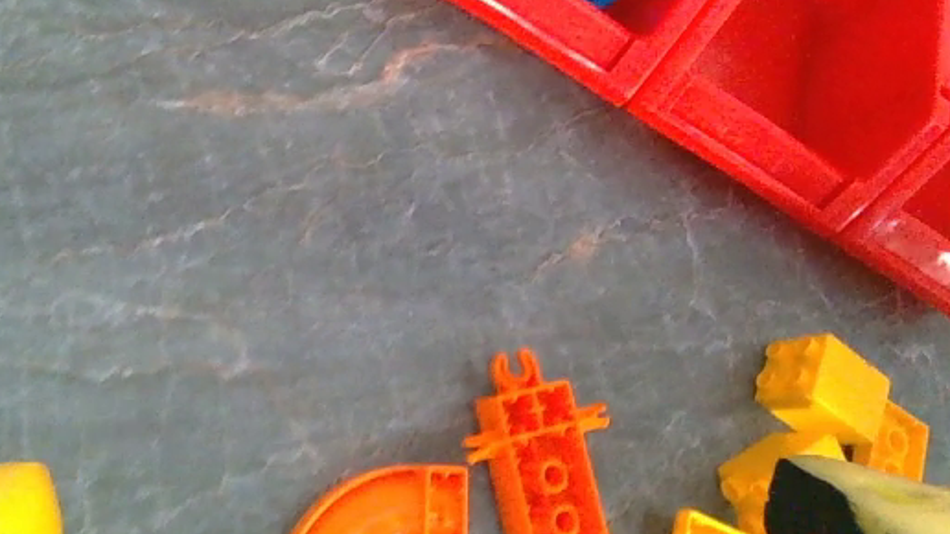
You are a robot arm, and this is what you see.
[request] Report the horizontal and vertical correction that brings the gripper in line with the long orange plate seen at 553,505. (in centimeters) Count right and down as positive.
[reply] (5.3, 13.0)
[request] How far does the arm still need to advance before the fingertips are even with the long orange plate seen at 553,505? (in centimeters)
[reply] 12.2
